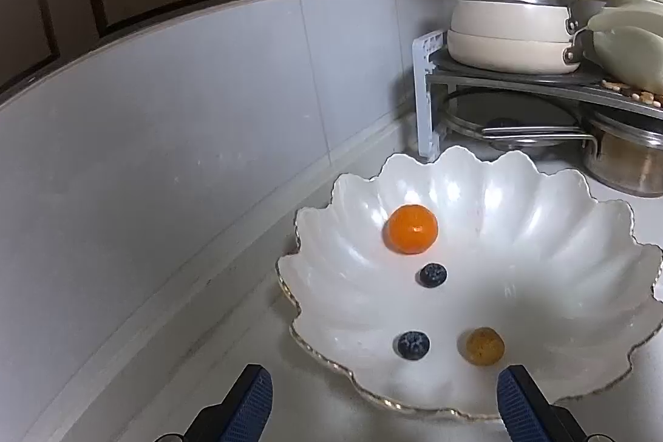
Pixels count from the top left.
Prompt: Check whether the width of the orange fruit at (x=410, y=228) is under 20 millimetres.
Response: nope

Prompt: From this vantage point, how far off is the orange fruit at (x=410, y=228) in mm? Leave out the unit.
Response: 318

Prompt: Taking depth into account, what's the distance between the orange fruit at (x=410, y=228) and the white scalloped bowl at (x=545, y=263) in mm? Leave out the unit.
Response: 125

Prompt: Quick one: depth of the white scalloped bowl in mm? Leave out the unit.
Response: 310

